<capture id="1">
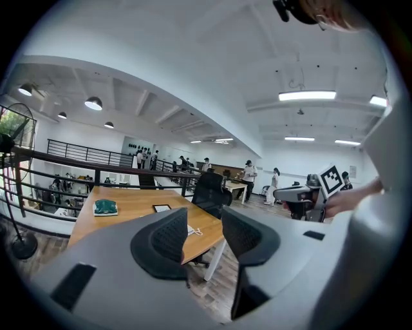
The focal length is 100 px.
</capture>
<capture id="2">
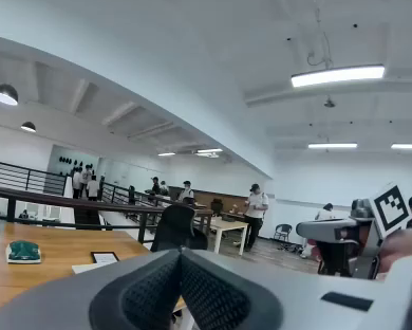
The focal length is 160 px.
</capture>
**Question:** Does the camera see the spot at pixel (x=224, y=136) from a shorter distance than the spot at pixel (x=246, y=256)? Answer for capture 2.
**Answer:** yep

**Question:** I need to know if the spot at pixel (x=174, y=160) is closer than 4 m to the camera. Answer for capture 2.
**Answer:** nope

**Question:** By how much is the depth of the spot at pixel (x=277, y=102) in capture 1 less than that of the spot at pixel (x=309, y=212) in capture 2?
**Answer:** 2.32 m

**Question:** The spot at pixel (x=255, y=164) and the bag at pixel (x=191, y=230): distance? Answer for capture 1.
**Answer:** 5.61 m

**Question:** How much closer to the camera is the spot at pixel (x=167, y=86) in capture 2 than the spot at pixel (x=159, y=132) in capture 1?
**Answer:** 4.29 m

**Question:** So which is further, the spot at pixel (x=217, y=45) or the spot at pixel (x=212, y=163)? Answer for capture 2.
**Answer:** the spot at pixel (x=212, y=163)

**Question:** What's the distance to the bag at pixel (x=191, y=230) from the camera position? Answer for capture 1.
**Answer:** 0.53 m

